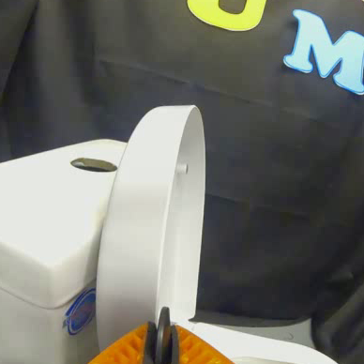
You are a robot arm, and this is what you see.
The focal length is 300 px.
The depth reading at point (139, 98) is 0.96 meters.
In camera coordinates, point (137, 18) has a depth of 0.89 meters.
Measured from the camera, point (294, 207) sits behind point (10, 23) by 0.36 meters.
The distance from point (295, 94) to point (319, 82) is 0.12 meters.
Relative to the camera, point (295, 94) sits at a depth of 1.00 meters.
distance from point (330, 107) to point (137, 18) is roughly 0.79 meters
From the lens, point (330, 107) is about 1.02 meters away.
